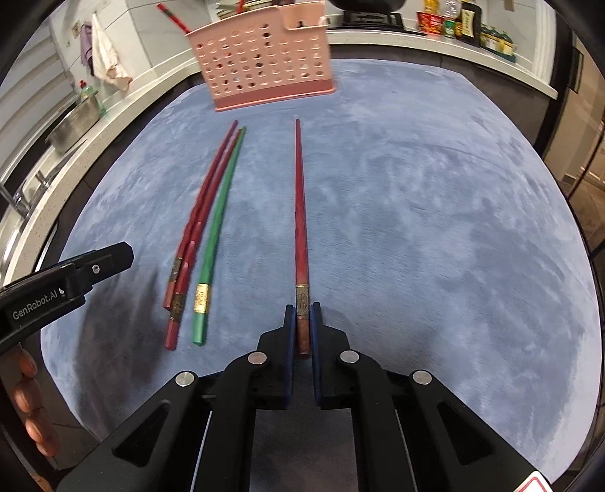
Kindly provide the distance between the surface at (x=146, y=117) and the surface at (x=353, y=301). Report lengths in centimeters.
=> Estimated: 65.0 centimeters.
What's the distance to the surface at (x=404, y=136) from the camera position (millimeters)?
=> The depth is 195 millimeters.
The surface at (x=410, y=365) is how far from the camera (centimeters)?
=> The depth is 10.4 centimeters.
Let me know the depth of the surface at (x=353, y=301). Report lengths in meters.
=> It's roughly 0.128 meters from the lens.
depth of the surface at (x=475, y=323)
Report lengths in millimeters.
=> It's 106 millimeters away.
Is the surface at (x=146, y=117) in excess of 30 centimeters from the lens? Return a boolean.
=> true
